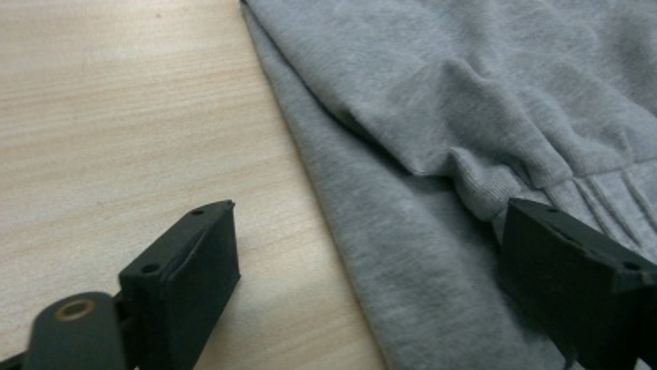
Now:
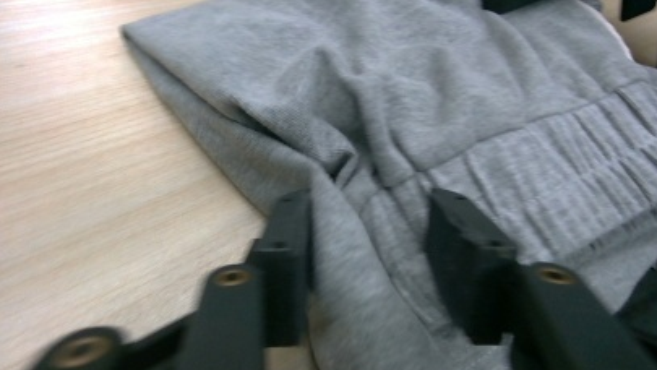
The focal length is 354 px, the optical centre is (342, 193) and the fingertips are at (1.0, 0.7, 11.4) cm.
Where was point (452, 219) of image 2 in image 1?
[558, 234]
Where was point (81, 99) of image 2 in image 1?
[208, 55]
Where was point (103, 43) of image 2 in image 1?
[224, 3]
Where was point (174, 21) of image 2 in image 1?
out of view
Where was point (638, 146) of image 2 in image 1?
out of view
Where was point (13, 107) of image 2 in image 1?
[152, 55]
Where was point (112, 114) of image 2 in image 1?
[234, 73]
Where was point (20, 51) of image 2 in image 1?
[158, 1]
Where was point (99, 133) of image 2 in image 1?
[222, 90]
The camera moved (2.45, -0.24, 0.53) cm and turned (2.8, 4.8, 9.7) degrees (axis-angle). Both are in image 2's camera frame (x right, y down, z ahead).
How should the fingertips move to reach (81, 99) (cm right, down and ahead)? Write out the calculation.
In image 1: (208, 55)
Lens distortion: small
Corrected for the turn = (208, 55) rotated by (-2.8, -4.8, -9.7) degrees = (155, 97)
Shift in x = 155 - 81 = 74 px
Pixels from centre = 155 - 342 = -187 px
Depth = (focal length * move right - pixels from centre * move ahead) / shift = (354 * 2.45 - (-187) * 0.53) / 74 = (867.3 - (-99.11)) / 74 = 966.41 / 74 = 13.1 cm
Right of the camera = (x - centre x) * depth / focal length = (81 - 342) * 13.1 / 354 = -9.7 cm
Down from the camera = (y - centre y) * depth / focal length = (99 - 193) * 13.1 / 354 = -3.5 cm
Offset = (right, down, depth) - fingertips = (-9.7, -3.5, 13.1) - (1.0, 0.7, 11.4) = (-10.7, -4.2, 1.7) cm
Between the fingers? no
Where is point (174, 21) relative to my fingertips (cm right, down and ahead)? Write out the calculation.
In image 1: out of view, so can't triangulate
Depth by eye: about 14.0 cm
Right of the camera = (x - centre x) * depth / focal length = (174 - 342) * 14.0 / 354 = -6.6 cm
Down from the camera = (y - centre y) * depth / focal length = (21 - 193) * 14.0 / 354 = -6.8 cm
Offset = (right, down, depth) - fingertips = (-6.6, -6.8, 14.0) - (1.0, 0.7, 11.4) = (-7.6, -7.5, 2.6) cm
Between the fingers? no
